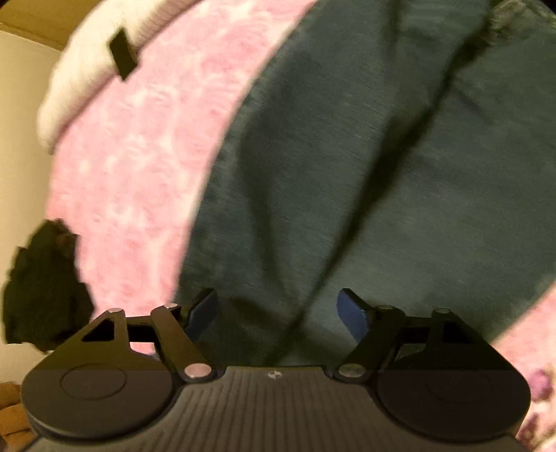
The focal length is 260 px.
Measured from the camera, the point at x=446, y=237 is 15 centimeters away.
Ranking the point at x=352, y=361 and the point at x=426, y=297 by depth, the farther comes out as the point at x=426, y=297.
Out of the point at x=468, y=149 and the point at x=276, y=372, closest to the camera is the point at x=276, y=372.
